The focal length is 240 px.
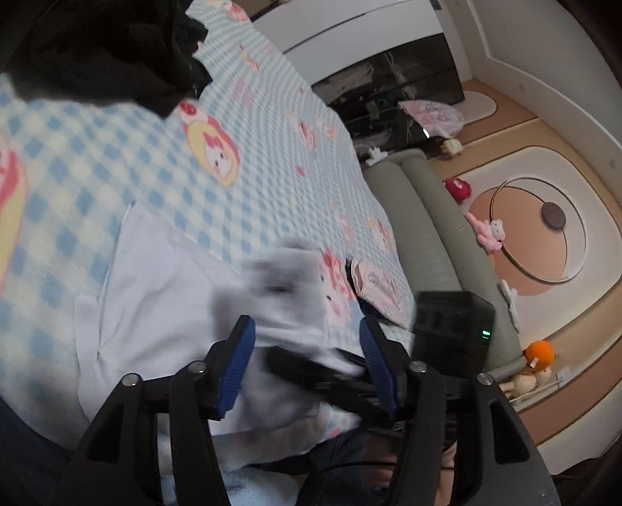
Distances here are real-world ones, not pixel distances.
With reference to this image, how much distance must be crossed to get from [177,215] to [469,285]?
3.837 ft

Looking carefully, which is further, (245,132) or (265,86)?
(265,86)

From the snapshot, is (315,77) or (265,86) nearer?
(265,86)

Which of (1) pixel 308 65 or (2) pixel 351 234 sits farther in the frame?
(1) pixel 308 65

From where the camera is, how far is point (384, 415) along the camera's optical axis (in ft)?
0.299

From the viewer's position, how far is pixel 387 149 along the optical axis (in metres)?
1.565

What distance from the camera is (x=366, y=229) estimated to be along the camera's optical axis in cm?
85.2

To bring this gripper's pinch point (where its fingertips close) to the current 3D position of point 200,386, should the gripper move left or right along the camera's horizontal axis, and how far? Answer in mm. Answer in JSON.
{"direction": "left", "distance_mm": 36}

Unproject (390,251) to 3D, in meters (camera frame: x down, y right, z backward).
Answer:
(-0.027, 0.349, -0.938)

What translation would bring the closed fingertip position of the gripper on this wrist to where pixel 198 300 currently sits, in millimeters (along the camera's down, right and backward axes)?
(-4, -78, -31)

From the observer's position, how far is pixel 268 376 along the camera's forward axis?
0.132m

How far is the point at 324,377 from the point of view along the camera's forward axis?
116 millimetres

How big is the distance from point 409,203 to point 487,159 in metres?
0.820

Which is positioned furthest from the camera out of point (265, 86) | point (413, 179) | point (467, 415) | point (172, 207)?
point (413, 179)

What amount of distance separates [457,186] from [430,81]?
1205 millimetres

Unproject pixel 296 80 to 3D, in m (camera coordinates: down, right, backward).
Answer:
(-0.752, -0.037, -0.820)

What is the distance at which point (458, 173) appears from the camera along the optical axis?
1358 millimetres

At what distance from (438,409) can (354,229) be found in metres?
0.762

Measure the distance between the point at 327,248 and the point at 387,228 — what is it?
2.043 ft

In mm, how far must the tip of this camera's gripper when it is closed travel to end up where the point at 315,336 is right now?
12

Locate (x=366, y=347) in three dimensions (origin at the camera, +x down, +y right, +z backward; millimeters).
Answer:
(43, 29, -106)

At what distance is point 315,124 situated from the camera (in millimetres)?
913

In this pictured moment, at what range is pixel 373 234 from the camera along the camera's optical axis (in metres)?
0.874

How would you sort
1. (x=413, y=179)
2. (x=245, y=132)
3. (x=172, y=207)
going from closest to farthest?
1. (x=172, y=207)
2. (x=245, y=132)
3. (x=413, y=179)

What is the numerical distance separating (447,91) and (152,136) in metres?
2.481

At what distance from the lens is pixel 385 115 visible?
187.4cm

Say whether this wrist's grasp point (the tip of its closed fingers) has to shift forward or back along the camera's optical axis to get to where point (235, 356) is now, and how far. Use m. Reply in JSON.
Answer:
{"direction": "back", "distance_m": 0.042}
